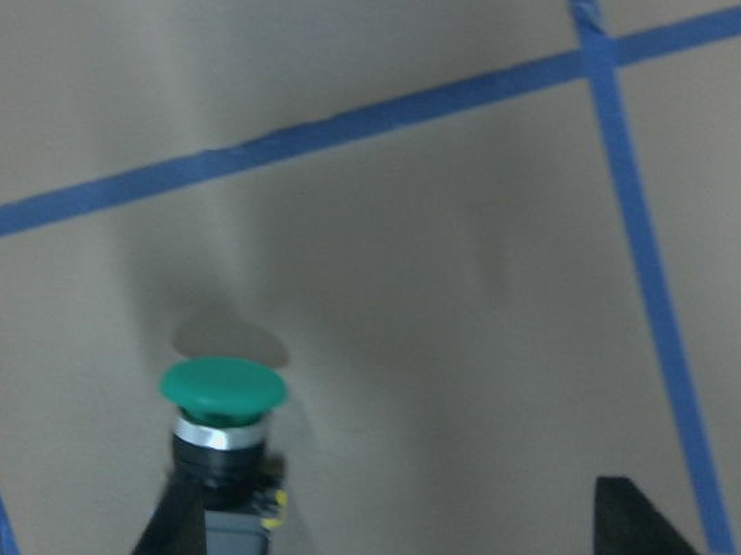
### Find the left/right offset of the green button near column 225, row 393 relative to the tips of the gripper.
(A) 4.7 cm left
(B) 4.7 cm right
(A) 4.7 cm left

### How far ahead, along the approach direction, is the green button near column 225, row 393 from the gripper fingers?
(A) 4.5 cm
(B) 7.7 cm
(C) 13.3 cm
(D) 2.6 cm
(D) 2.6 cm

